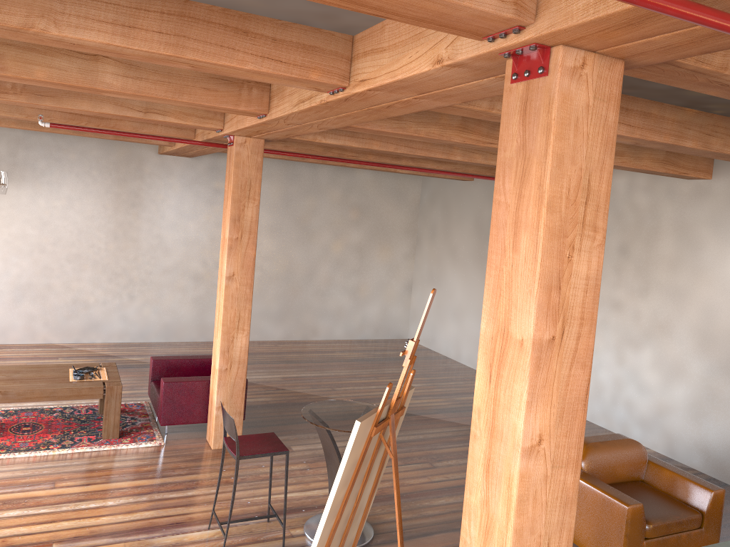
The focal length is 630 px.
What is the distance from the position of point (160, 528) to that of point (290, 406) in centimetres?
312

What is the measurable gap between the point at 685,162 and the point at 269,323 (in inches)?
284

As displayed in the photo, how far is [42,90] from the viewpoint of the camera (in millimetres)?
5306

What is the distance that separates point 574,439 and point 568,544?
39cm

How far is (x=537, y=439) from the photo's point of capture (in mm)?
2177

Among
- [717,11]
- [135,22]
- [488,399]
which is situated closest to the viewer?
[717,11]

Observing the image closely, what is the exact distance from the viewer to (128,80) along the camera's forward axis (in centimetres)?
423

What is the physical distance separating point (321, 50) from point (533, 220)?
5.40 ft

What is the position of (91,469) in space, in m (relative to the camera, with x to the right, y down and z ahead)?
(-2.41, 1.98, 5.56)

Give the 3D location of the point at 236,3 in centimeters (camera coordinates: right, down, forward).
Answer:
(-60, -113, 295)

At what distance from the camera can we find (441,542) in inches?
190

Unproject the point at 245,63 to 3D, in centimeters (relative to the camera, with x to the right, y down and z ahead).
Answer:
(-59, -89, 310)

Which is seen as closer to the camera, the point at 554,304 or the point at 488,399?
the point at 554,304

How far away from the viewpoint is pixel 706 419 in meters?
6.72

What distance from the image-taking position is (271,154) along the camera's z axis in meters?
9.21

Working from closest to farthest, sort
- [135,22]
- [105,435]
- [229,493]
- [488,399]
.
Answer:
[488,399] → [135,22] → [229,493] → [105,435]

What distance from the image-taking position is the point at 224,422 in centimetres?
460

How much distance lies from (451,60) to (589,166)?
0.69 meters

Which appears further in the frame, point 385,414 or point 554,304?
point 385,414

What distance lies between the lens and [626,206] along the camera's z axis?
25.6 ft

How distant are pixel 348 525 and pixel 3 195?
8357 millimetres

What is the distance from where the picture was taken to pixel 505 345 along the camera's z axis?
2247mm
